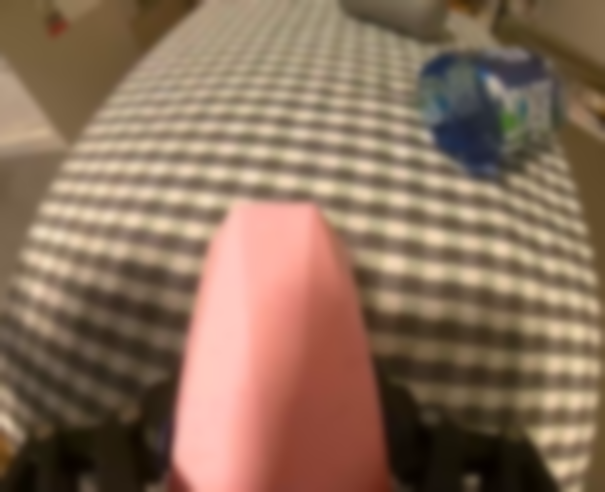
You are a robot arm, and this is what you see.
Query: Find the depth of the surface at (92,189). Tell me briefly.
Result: It's roughly 0.167 m from the lens.
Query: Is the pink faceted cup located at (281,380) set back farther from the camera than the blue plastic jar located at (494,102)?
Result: No
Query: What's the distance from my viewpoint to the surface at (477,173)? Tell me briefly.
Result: That's 0.164 m.
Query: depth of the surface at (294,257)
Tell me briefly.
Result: It's roughly 0.087 m from the lens.
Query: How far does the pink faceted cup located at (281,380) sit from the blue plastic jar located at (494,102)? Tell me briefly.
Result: ~0.152 m
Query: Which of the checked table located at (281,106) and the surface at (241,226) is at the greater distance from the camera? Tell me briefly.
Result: the checked table located at (281,106)
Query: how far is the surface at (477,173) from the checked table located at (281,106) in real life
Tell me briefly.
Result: It comes to 0.132 m.
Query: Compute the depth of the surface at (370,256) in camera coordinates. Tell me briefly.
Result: 0.141 m, roughly.
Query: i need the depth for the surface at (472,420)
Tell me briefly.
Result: 0.105 m from the camera.
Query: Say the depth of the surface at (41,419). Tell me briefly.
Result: That's 0.101 m.
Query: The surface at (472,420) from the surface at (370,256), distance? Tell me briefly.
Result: Best guess: 0.092 m.
